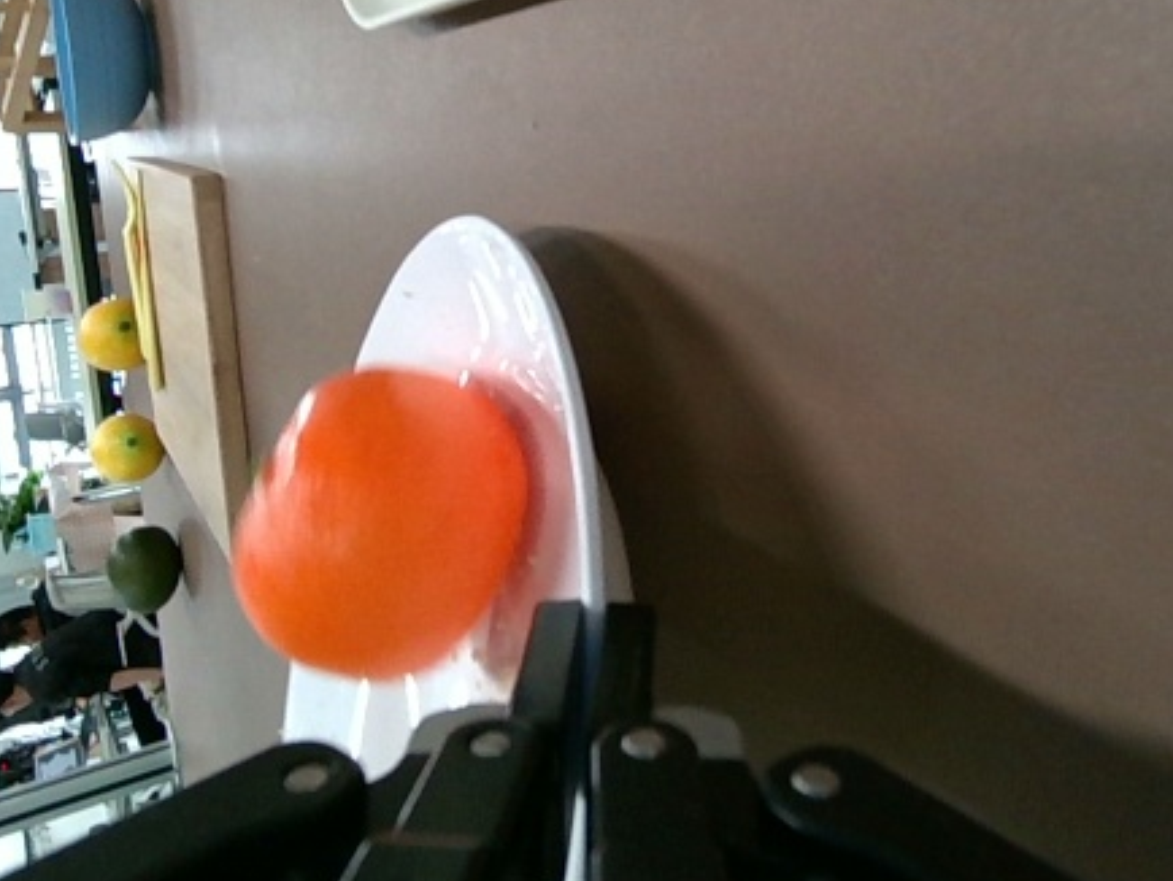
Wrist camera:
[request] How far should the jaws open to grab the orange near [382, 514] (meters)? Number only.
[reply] 0.059
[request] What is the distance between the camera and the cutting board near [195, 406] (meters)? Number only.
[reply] 0.691
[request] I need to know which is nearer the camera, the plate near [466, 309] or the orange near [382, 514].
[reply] orange
